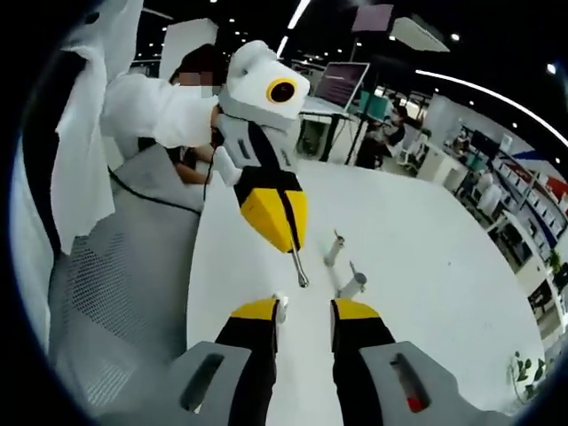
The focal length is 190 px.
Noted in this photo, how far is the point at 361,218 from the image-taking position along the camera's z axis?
443 millimetres

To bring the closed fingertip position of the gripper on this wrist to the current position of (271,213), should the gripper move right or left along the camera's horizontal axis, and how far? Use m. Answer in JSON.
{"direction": "left", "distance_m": 0.020}

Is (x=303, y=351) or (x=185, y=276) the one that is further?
(x=185, y=276)

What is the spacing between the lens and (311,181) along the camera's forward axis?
53.3 cm

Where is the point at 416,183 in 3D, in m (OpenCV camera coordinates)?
(0.575, -0.161, 0.751)

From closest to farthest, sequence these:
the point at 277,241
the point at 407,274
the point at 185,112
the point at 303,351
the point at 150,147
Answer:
the point at 277,241
the point at 185,112
the point at 303,351
the point at 150,147
the point at 407,274

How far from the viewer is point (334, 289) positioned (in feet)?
0.927

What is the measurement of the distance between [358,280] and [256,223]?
0.169 metres

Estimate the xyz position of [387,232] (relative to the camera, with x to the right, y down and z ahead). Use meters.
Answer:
(0.224, 0.036, 0.422)

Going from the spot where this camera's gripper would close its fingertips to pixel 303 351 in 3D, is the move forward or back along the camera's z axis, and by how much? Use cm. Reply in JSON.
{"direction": "forward", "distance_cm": 7.4}

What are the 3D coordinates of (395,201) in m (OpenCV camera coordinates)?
(0.327, -0.053, 0.555)

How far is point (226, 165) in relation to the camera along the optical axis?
0.132 m

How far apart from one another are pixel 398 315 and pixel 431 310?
9.4cm

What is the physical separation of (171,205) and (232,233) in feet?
0.413

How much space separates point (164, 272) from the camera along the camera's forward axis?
0.229 meters

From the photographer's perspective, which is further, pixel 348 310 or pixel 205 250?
pixel 205 250

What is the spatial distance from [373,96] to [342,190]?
1632 mm

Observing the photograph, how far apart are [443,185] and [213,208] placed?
3.920 meters

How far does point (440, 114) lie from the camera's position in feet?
11.707

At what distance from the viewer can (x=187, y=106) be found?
0.177 meters

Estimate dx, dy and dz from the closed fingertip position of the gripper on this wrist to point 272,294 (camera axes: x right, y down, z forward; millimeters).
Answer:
(-37, 51, 134)

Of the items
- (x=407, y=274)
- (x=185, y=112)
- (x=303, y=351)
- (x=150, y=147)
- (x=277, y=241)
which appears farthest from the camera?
(x=407, y=274)

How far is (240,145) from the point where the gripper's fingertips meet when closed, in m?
0.133

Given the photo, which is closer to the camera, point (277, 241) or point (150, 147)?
point (277, 241)

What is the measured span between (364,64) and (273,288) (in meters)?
0.801

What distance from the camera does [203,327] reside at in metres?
0.197

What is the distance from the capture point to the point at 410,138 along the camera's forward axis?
87.89 inches
